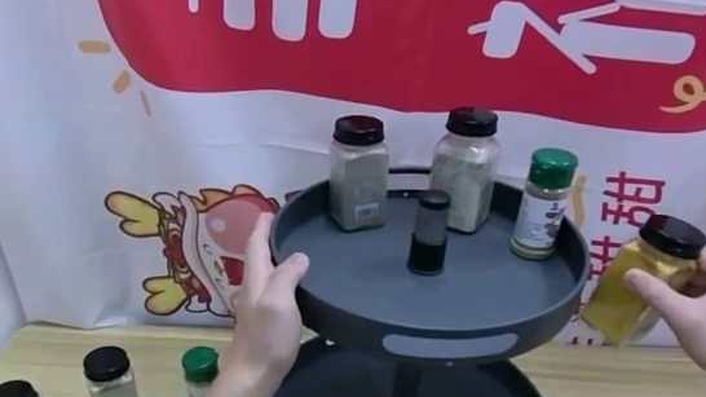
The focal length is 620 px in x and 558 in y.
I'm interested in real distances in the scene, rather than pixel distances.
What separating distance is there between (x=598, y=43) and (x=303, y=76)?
0.967 feet

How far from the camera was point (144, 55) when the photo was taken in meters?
0.631

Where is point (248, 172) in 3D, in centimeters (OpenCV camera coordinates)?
(-11.9, -3.2, 71.7)

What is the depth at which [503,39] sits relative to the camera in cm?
62.7

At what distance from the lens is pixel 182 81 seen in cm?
64.4

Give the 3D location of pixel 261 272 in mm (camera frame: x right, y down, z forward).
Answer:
(-64, 58, 434)

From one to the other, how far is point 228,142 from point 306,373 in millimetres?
308

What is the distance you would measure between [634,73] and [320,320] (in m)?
0.439

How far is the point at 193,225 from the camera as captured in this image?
75.1 centimetres

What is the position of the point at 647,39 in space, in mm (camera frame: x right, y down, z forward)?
(288, -172, 614)

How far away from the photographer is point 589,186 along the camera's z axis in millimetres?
711

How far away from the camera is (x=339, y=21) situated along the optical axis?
2.002 ft

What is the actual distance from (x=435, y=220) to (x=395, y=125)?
20.5cm

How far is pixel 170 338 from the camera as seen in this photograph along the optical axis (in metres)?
0.794

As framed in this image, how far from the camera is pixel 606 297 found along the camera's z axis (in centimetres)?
46.4

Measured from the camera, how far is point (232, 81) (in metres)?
0.648
